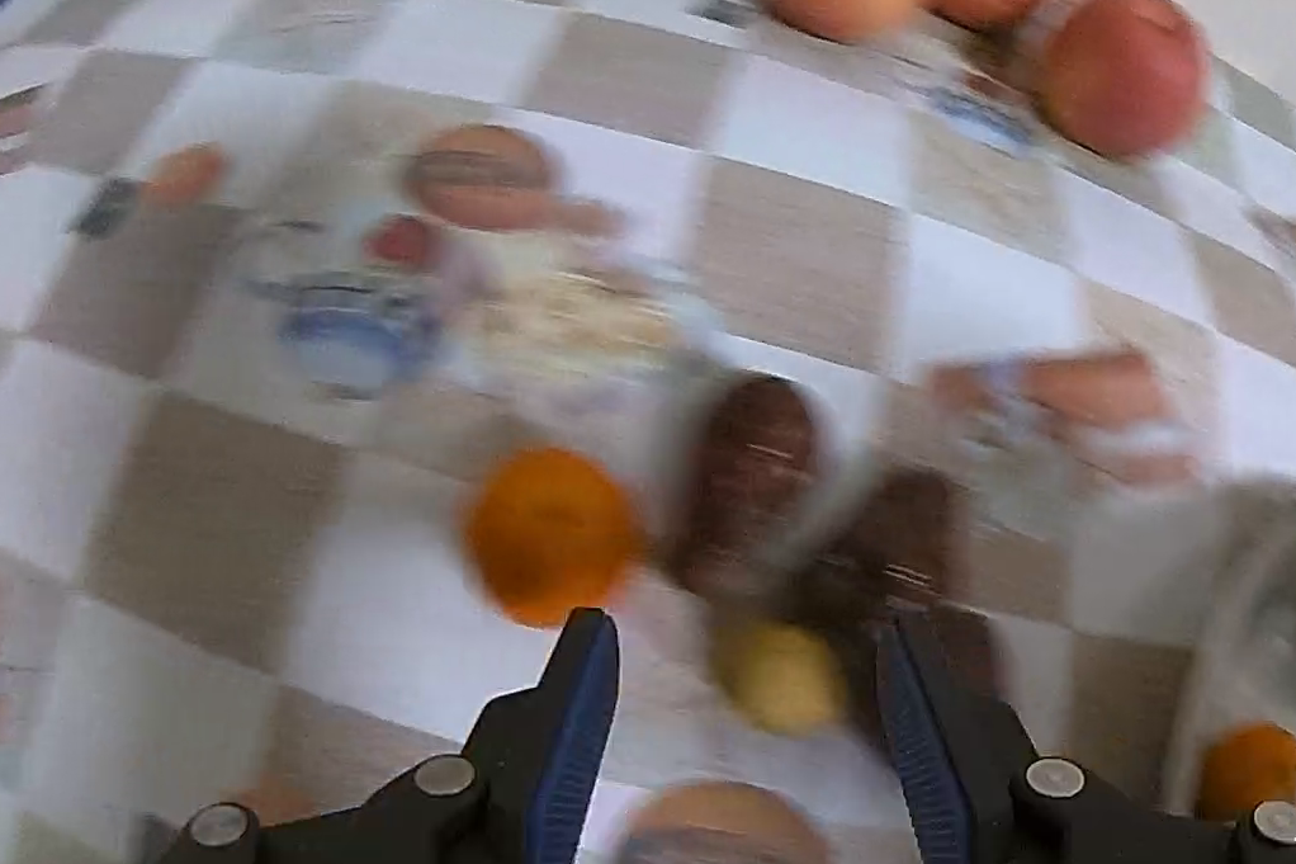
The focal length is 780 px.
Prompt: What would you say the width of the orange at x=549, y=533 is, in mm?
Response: 36 mm

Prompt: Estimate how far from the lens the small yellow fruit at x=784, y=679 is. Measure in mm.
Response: 159 mm

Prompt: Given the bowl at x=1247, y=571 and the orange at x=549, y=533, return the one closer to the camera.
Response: the orange

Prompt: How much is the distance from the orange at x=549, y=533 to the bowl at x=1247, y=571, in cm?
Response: 18.7 cm

